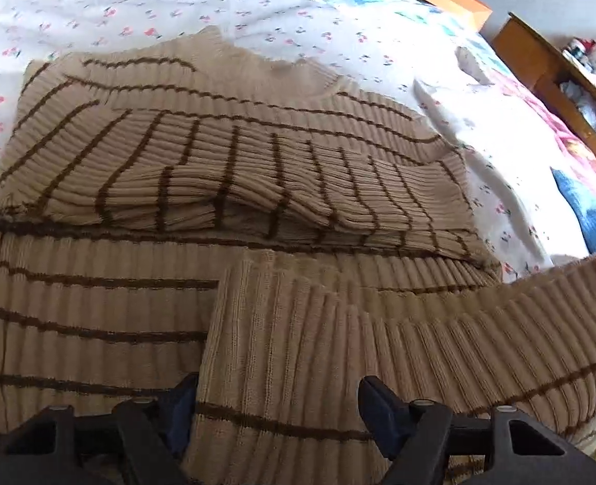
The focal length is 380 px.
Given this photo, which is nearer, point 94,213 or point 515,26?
point 94,213

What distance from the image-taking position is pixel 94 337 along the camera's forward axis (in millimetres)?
146

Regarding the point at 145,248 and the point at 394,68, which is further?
the point at 394,68

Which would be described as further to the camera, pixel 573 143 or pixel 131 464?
pixel 573 143

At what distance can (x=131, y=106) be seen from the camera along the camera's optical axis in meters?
0.24

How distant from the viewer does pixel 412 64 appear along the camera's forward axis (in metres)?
0.52

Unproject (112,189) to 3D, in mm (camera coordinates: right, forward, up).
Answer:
(-90, 171, 28)

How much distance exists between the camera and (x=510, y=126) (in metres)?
0.51

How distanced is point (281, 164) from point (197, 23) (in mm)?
263

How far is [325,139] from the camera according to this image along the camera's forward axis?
0.29 metres

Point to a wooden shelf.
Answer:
(590,105)

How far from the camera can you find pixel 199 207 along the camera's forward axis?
0.19 m

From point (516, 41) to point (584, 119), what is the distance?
51.6 cm

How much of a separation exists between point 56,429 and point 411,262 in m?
0.23

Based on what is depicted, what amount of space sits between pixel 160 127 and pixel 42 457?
7.82 inches

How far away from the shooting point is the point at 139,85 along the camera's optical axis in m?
0.25

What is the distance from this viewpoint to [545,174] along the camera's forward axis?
18.40 inches

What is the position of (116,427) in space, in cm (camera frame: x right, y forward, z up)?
(-4.2, 7.4, -4.2)
